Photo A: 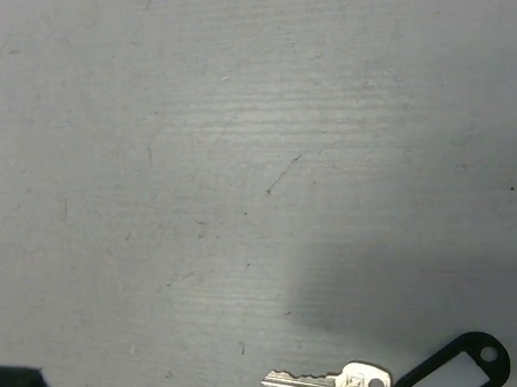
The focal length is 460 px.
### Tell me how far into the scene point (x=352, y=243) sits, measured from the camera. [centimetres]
Depth: 17.5 centimetres.

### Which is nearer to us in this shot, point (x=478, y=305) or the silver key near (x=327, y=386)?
Point (x=478, y=305) is nearer.

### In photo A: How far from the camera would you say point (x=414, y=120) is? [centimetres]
Somewhere near 16.0 centimetres.

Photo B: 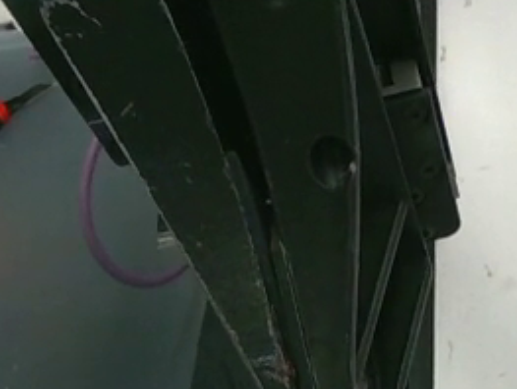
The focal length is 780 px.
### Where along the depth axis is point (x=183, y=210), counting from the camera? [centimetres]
Looks like 13.4 centimetres.

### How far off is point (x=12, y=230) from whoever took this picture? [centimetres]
66.2 centimetres or so.

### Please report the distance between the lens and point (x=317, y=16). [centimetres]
I'd estimate 11.7 centimetres.

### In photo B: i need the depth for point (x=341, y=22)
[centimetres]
Depth: 11.7 centimetres.

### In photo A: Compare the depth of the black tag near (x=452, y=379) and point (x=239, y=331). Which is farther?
Point (x=239, y=331) is further away.

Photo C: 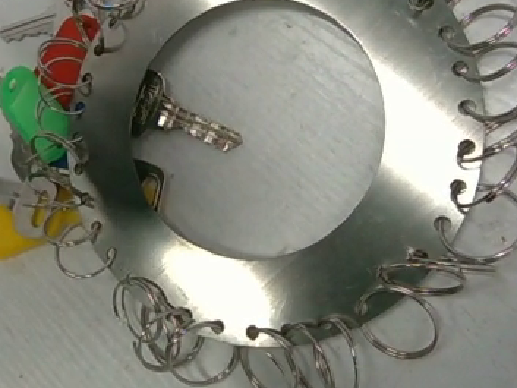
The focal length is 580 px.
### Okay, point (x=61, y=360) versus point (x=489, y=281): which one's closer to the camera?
Point (x=489, y=281), by the look of it.

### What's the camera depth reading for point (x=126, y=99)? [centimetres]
About 19.8 centimetres from the camera.

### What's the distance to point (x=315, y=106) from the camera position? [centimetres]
18.3 centimetres from the camera.

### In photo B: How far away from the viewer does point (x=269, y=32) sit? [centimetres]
It's about 11.9 centimetres away.

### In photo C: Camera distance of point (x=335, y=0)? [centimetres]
Close to 18.0 centimetres.

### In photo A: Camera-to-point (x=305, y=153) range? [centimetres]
About 17.6 centimetres.

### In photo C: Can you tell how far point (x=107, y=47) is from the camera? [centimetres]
Roughly 20.1 centimetres from the viewpoint.

